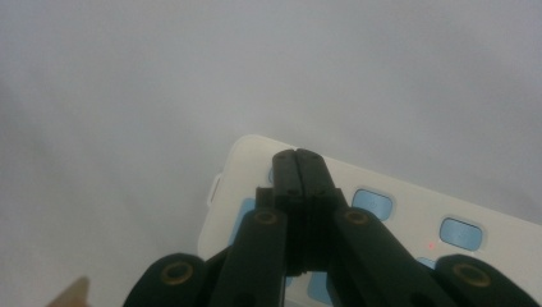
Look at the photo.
the blue button at pixel x=372, y=204 distance from viewpoint: 5.2in
far object the spot at x=99, y=136 vs the small red light at pixel x=431, y=244: The spot at x=99, y=136
the spot at x=295, y=142 observed depth: 6.7in
more remote of the spot at x=134, y=17 and the spot at x=234, y=154: The spot at x=134, y=17
